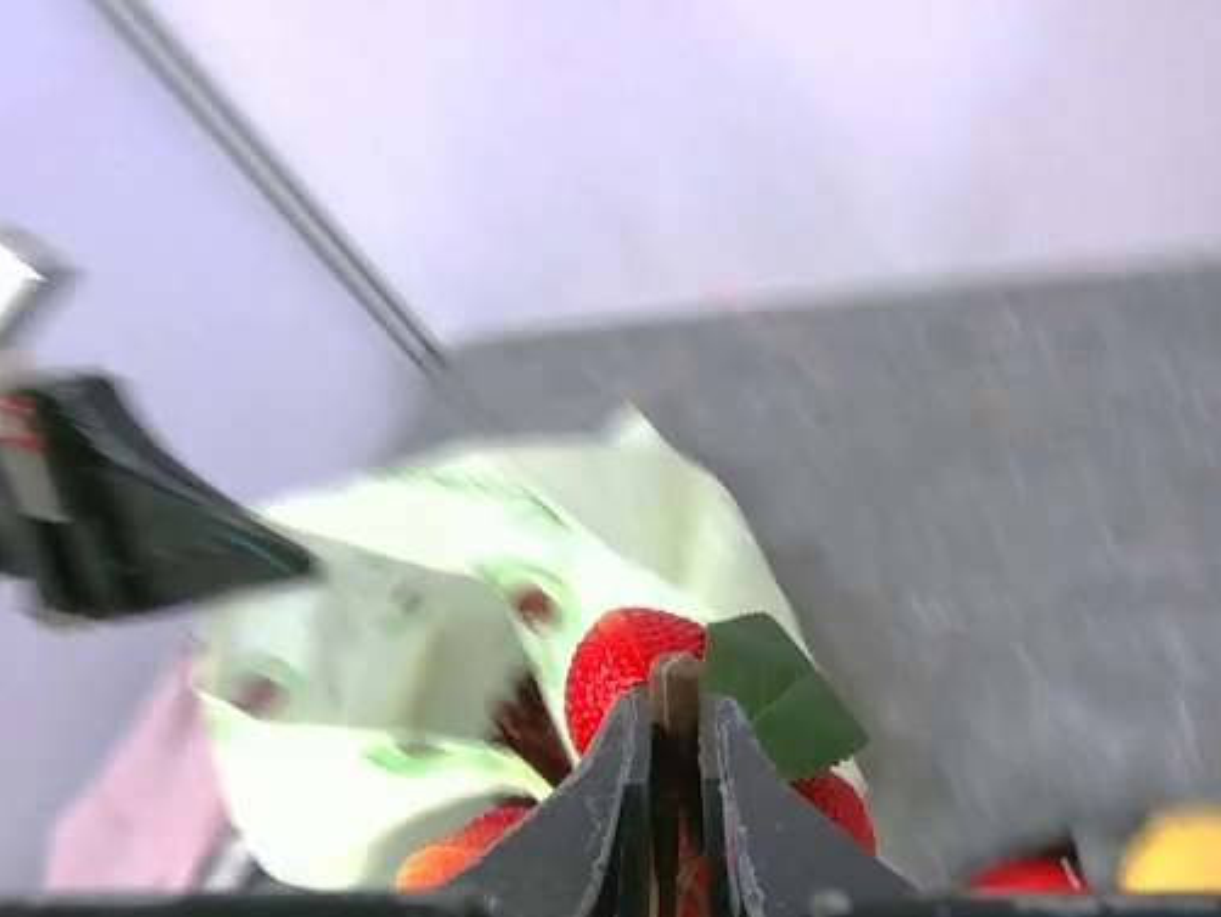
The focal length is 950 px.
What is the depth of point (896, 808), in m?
0.505
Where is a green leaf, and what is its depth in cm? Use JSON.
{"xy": [808, 730], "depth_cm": 17.1}
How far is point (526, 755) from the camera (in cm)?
41.5
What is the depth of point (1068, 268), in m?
0.677
